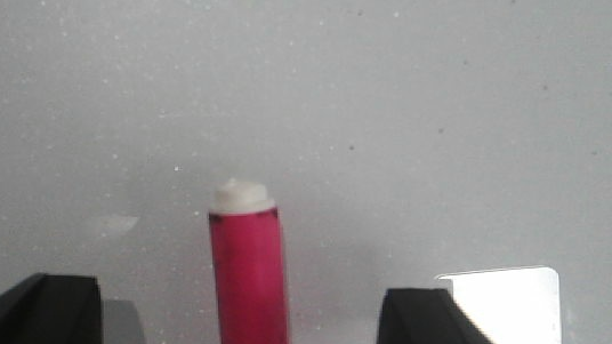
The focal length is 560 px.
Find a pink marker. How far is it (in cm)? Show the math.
Position in the image: (249, 332)
Edges: (221, 341), (288, 335)
Size in pixels = √((288 − 221)² + (341 − 335)²) = 67 px
Real size ≈ 1.5 cm
Depth = focal length × real size / size in pixels = 560 × 1.5 / 67 = 12.5 cm
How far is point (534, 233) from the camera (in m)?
0.132
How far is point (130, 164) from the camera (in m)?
0.130
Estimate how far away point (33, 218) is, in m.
0.131
